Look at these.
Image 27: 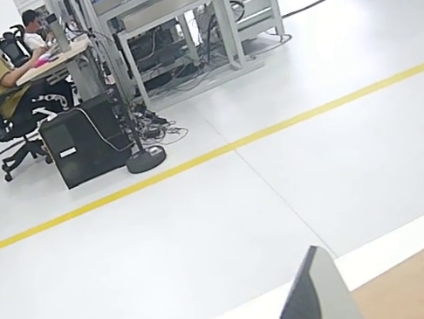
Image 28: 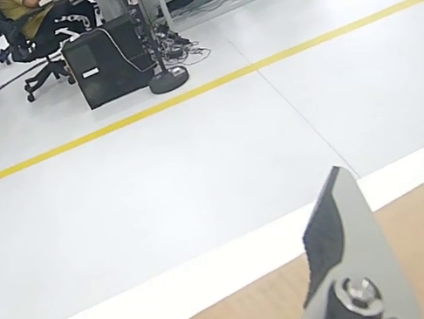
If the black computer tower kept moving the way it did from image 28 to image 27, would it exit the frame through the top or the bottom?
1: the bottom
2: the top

1

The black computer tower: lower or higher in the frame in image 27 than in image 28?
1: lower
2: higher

1

